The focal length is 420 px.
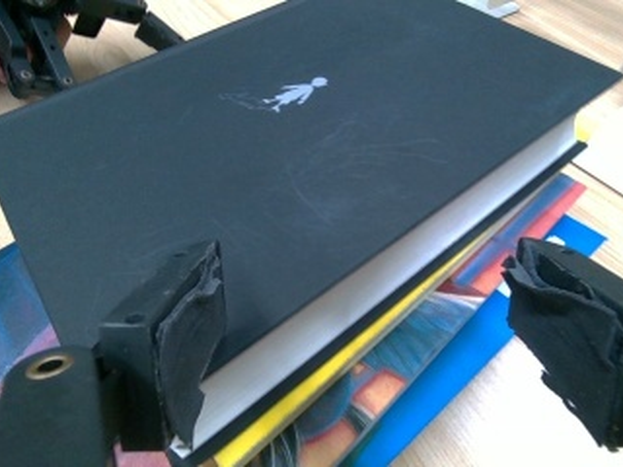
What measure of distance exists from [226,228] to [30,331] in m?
0.098

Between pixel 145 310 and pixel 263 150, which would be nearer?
pixel 145 310

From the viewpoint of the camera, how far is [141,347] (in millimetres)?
63

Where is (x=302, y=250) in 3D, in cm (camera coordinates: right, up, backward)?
(-0.3, -0.5, -13.2)

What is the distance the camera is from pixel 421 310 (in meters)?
0.161

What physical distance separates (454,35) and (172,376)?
0.200 m

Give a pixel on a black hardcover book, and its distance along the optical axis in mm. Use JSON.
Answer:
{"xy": [289, 166], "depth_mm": 155}

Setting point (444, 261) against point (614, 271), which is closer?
point (444, 261)

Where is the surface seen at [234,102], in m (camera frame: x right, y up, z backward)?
(-0.032, 0.055, -0.179)

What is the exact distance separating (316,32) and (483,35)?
0.082 metres

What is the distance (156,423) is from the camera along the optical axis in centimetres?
6.6

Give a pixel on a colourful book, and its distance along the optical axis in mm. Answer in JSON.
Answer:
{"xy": [425, 359], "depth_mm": 151}

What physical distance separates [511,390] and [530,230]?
7.6cm

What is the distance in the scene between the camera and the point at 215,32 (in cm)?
21.5

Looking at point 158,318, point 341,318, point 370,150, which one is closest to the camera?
point 158,318

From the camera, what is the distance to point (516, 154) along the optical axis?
0.506 ft

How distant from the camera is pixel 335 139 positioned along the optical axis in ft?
0.532

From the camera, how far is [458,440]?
7.18 inches

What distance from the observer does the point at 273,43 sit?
0.205 metres
